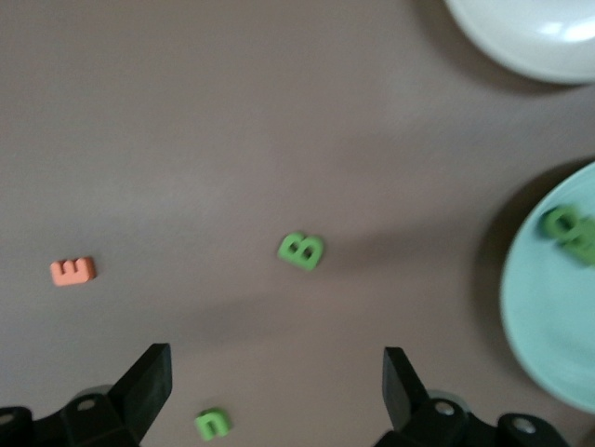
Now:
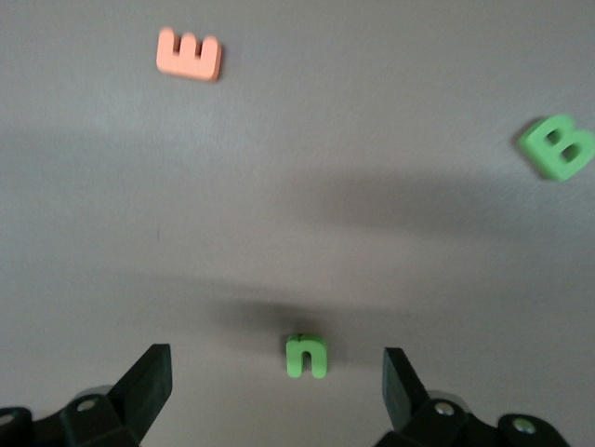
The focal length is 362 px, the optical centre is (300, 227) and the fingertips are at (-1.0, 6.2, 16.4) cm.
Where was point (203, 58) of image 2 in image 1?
[79, 269]
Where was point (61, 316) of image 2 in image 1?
out of view
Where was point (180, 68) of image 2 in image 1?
[69, 281]
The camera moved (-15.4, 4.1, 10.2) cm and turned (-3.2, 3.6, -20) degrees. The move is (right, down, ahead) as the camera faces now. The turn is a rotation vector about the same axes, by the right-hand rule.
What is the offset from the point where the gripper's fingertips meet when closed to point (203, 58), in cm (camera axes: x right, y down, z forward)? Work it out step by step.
Same point in image 1: (79, 269)
Lens distortion: small
With the camera's turn undone = (79, 269) rotated by (3.2, -3.6, 20) degrees = (49, 165)
Shift in x = 49 − 203 = -154 px
Pixels from centre = 49 − 300 = -251 px
Depth = (focal length × move right − pixels from centre × move ahead) ÷ shift = (362 × (-15.4) − (-251) × 10.2) ÷ (-154) = (-5574.8 − (-2560.2)) ÷ (-154) = -3014.6 ÷ (-154) = 19.6 cm
Right of the camera = (x − centre x) × depth ÷ focal length = (203 − 300) × 19.6 ÷ 362 = -5.3 cm
Down from the camera = (y − centre y) × depth ÷ focal length = (58 − 227) × 19.6 ÷ 362 = -9.2 cm
From the fingertips = (right, down, depth) − fingertips = (-5.3, -9.2, 19.6) − (-1.0, 6.2, 16.4) = (-4.3, -15.4, 3.2) cm
Between the fingers? no
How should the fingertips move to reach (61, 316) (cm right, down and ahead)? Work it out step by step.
Same point in image 1: out of view, so can't triangulate
Depth ≈ 23.0 cm
Right of the camera ≈ -15.4 cm
Down from the camera ≈ 5.7 cm
From the fingertips = (right, down, depth) − fingertips = (-15.4, 5.7, 23.0) − (-1.0, 6.2, 16.4) = (-14.4, -0.5, 6.6) cm
Between the fingers? no
